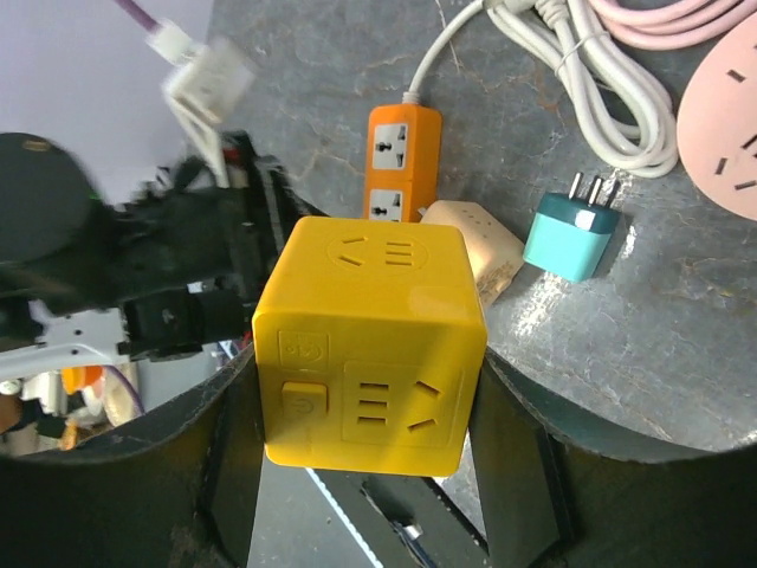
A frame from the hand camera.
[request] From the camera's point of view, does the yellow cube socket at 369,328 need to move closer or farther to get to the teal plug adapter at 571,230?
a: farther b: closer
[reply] a
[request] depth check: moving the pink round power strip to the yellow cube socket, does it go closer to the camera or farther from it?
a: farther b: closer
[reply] b
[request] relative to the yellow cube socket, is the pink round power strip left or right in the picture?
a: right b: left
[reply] a
